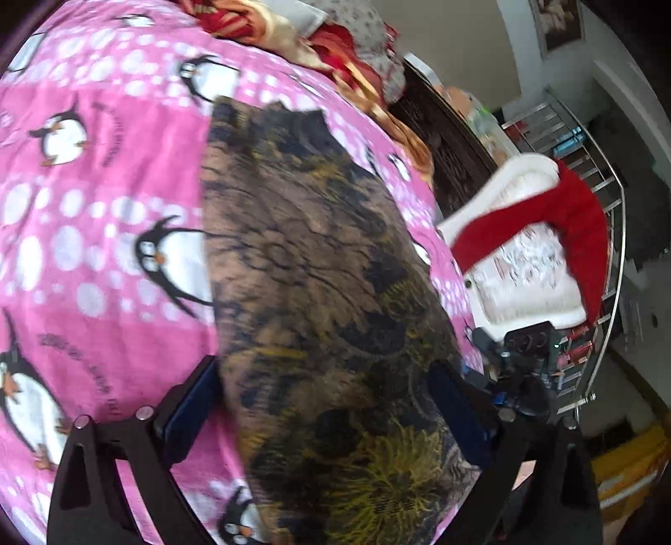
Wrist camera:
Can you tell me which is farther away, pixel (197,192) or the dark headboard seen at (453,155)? I'd go with the dark headboard seen at (453,155).
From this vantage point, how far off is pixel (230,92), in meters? I'd estimate 0.137 meters.
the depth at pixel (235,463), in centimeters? It's 8.3 centimeters away.
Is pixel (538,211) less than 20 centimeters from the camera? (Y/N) N
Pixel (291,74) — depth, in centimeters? It's 19.3 centimeters away.
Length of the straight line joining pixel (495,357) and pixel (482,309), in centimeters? ~53.2 centimeters
